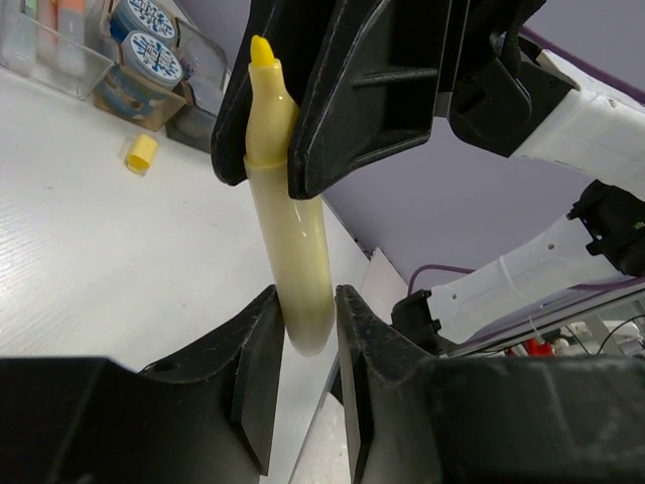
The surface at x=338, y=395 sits 50.3 centimetres from the camera.
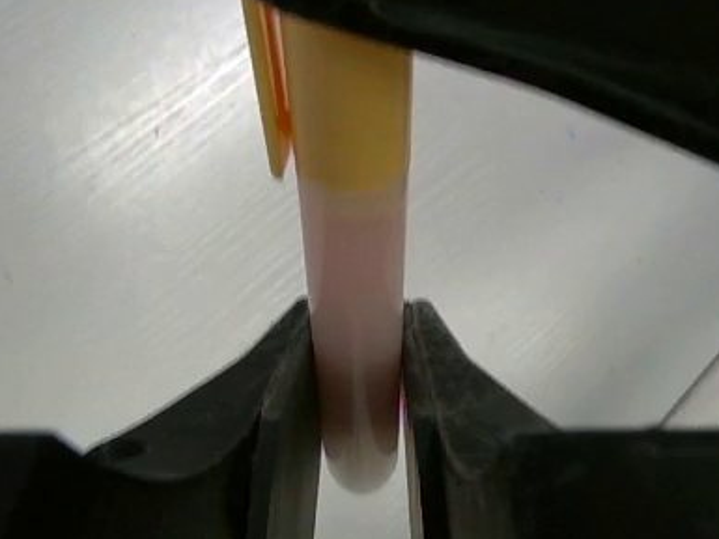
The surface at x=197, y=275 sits 32.6 centimetres from the camera.
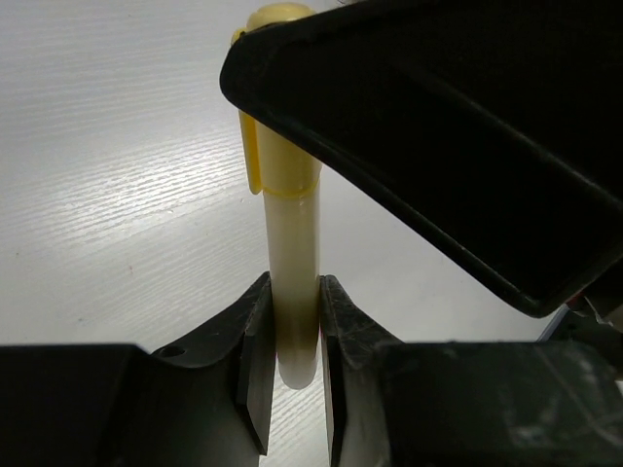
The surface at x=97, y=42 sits 24.8 centimetres from the camera.
